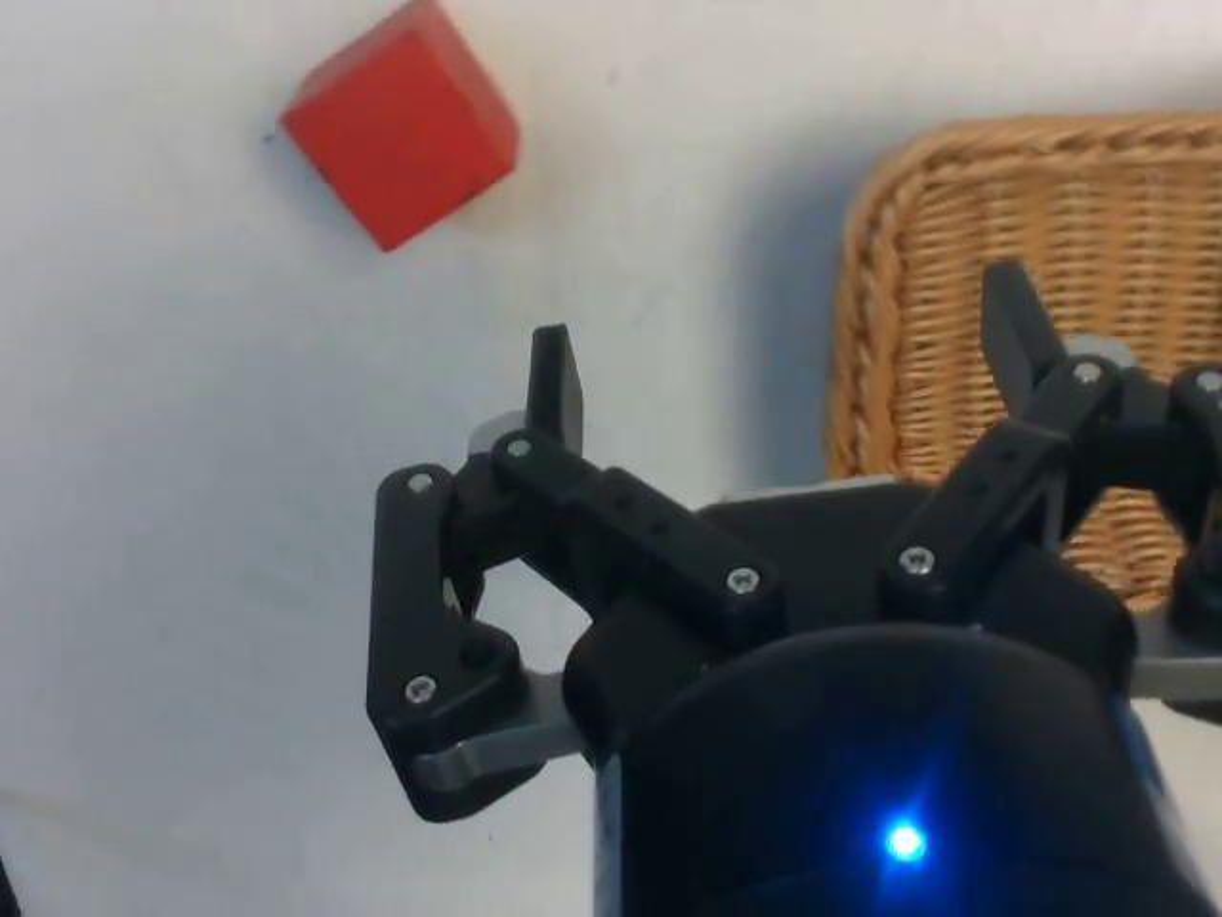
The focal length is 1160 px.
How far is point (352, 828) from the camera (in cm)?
56.2
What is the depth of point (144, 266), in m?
0.405
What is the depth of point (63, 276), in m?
0.406
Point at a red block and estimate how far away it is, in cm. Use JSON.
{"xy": [403, 123], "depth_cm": 33.2}
